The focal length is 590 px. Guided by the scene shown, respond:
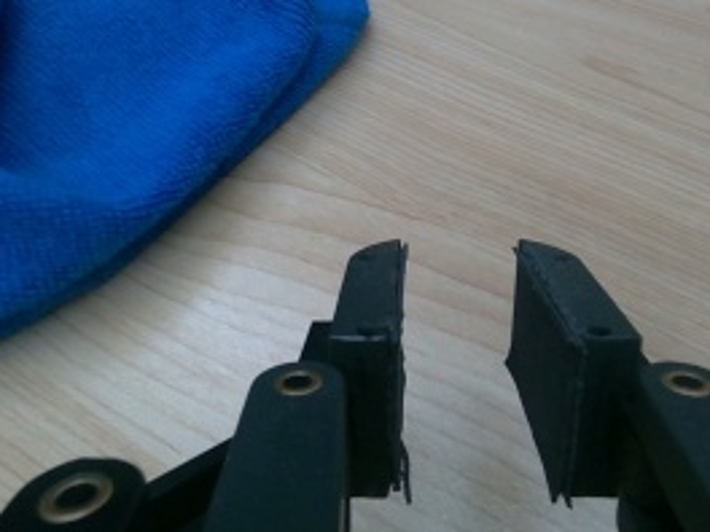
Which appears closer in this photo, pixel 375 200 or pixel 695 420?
pixel 695 420

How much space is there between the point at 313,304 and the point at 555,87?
11.3cm

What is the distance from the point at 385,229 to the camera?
0.535 ft

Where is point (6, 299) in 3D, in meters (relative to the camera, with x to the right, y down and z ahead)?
(-0.082, 0.008, 0.146)

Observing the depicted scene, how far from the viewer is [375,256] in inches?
3.81

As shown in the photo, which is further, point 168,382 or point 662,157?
point 662,157

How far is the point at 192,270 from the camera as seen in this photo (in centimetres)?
16.1

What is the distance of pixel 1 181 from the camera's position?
0.489 feet

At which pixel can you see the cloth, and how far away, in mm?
[71,106], 185 mm

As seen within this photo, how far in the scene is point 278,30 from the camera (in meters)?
0.19

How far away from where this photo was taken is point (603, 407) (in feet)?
0.24

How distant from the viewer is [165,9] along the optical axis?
0.19m

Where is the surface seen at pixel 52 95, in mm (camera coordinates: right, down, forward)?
(-92, -53, 187)

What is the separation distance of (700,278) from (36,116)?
0.20 m

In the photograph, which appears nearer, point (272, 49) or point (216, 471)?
point (216, 471)

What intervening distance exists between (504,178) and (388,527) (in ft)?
0.33

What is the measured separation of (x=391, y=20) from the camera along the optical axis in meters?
0.22

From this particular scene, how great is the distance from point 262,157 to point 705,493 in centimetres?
15.5
